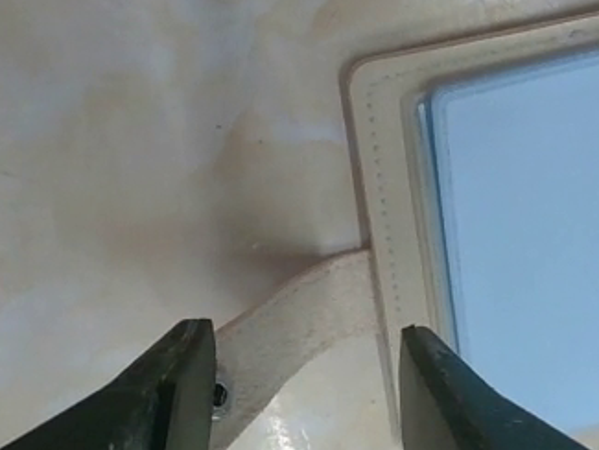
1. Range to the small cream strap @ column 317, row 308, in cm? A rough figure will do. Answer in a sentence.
Measured from the camera, the small cream strap @ column 317, row 308 is 18 cm away.
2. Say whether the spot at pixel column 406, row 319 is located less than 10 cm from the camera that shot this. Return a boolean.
False
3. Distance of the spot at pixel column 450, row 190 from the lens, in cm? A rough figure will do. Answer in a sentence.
From where the picture was taken, the spot at pixel column 450, row 190 is about 17 cm away.
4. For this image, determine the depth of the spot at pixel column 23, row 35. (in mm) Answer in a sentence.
Looking through the camera, the spot at pixel column 23, row 35 is about 143 mm away.
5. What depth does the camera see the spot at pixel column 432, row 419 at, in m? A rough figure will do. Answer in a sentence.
The camera is separated from the spot at pixel column 432, row 419 by 0.10 m.
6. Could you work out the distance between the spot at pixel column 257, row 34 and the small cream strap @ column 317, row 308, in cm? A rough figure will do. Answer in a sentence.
A straight line from the spot at pixel column 257, row 34 to the small cream strap @ column 317, row 308 would be 6 cm long.
